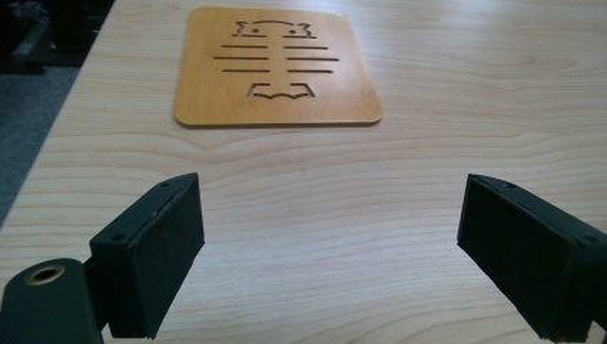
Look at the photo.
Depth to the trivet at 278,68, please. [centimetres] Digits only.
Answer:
23.3
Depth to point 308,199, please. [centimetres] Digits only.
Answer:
17.4
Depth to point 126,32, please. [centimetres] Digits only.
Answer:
24.6
